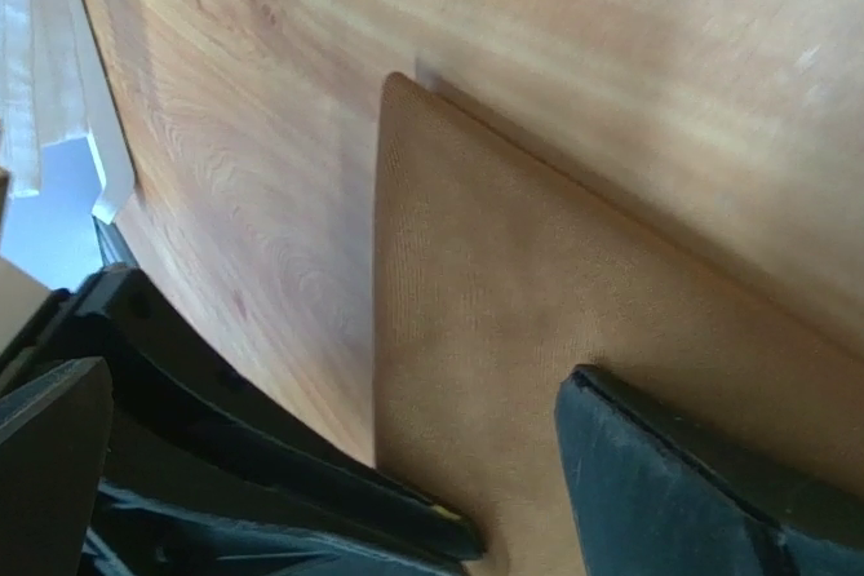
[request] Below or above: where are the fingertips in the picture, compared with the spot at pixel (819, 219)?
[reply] below
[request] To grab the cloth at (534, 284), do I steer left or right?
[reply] right
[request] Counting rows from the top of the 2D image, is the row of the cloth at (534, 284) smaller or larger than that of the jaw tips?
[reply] smaller
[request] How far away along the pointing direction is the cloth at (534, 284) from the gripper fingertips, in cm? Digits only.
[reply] 2.8
